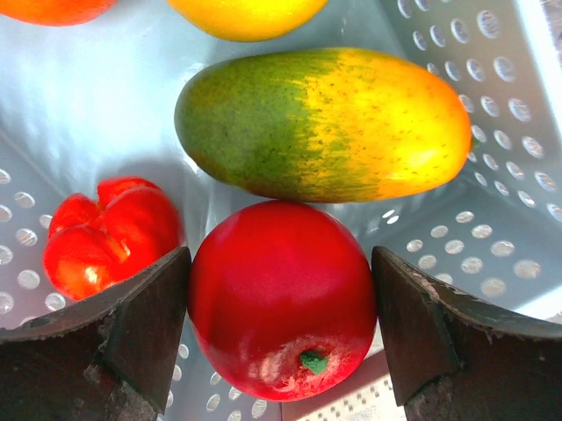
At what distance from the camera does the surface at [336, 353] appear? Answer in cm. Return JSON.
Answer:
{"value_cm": 11.3}
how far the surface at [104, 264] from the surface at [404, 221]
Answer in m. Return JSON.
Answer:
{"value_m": 0.158}
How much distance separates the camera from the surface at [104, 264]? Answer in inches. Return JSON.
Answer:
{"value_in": 5.5}
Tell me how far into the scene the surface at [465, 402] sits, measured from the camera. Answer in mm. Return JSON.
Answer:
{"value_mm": 73}
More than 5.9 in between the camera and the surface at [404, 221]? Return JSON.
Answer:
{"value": true}
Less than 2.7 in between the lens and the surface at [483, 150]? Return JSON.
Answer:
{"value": false}
